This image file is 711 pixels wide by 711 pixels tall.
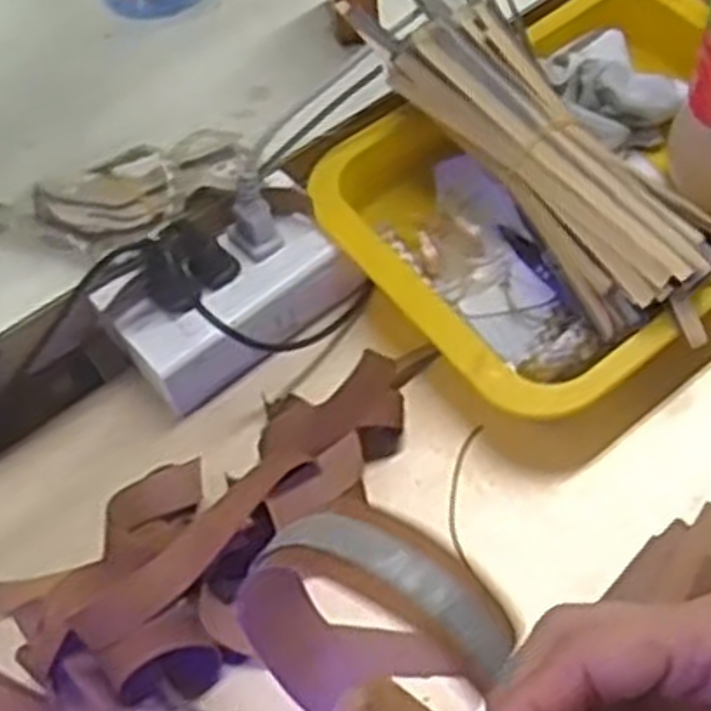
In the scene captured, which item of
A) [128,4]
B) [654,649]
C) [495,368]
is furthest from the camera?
[128,4]

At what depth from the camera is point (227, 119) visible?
612 mm

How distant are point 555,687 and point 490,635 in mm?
76

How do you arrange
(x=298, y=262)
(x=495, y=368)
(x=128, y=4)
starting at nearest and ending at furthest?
(x=495, y=368) → (x=298, y=262) → (x=128, y=4)

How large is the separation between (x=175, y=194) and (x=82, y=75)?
12.9 centimetres

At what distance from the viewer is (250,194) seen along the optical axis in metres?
0.537

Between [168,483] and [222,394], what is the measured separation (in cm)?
6.1

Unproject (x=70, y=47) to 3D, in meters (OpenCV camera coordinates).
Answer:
(-0.165, -0.179, 0.649)

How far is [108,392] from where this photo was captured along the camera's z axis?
1.877 ft

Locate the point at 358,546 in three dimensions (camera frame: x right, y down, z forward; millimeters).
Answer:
(1, 37, 216)

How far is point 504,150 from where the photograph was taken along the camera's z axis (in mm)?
532

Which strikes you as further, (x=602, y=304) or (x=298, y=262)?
(x=298, y=262)

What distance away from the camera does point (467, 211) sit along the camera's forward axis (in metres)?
0.587

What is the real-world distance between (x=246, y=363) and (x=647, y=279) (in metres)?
0.203

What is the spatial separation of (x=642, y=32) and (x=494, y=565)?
1.067 feet

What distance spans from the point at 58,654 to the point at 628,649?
27.3 centimetres

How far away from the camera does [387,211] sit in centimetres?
59.0

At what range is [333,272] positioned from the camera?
56.4cm

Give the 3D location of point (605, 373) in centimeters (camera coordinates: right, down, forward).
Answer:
(11.2, 0.8, 48.9)

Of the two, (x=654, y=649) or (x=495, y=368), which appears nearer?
(x=654, y=649)

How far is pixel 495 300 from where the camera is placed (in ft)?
1.845

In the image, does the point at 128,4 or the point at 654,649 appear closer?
the point at 654,649

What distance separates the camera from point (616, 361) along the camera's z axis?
49.1 cm
